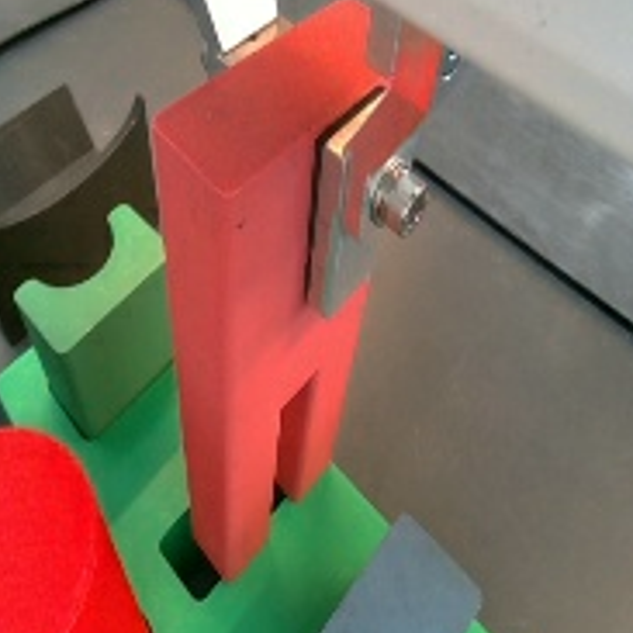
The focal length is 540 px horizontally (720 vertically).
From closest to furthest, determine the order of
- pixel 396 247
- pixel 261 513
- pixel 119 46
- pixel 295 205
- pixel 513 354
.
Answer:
pixel 295 205, pixel 261 513, pixel 513 354, pixel 396 247, pixel 119 46

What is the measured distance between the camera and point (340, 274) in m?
0.142

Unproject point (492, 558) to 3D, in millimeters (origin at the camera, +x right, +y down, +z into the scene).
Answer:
(90, 93, 283)

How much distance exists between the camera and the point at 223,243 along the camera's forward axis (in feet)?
0.372

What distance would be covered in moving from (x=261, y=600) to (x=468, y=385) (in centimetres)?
17.5

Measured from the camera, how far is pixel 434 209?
0.407 metres

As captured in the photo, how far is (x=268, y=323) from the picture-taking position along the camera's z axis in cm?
14.1

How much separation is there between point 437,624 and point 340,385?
0.073 metres

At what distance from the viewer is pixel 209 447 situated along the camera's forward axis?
0.167 meters

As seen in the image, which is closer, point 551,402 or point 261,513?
point 261,513

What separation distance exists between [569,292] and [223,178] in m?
0.328

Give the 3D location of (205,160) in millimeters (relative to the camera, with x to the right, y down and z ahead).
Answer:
(-23, -24, 110)

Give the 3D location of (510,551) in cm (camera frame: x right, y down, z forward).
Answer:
(9.9, 9.1, 28.5)

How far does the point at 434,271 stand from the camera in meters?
0.378

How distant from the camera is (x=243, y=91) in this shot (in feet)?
0.398

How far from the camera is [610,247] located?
1.213 feet

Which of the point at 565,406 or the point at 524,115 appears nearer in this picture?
the point at 565,406

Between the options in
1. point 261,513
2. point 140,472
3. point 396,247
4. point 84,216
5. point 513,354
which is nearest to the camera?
point 261,513

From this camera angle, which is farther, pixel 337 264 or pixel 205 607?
pixel 205 607

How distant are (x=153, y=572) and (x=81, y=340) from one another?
76 mm

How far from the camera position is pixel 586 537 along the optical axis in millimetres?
294

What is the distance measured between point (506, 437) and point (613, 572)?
2.79 inches
